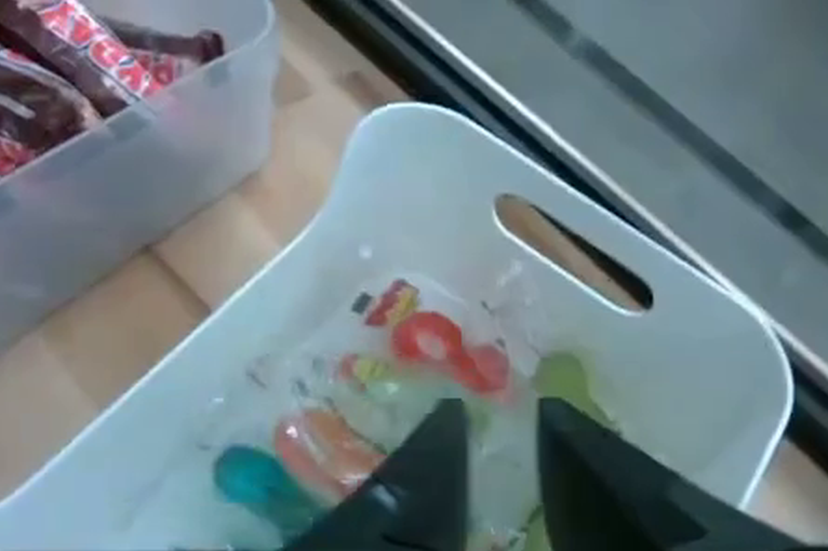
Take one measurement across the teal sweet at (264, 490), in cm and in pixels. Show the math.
Actual size ≈ 1.7 cm
Endpoints: (248, 507), (285, 470)
Size in the image = sqrt((285 - 248)^2 + (507 - 470)^2) = 52 px
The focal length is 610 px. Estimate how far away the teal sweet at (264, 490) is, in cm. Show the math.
Distance = focal length * actual size / size in the image = 610 * 1.7 / 52 = 19.9 cm
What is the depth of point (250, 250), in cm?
24.1
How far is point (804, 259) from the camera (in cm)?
129.7
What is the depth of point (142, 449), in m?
0.169
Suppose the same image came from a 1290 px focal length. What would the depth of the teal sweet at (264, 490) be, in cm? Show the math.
Distance = focal length * actual size / size in the image = 1290 * 1.7 / 52 = 42.2 cm
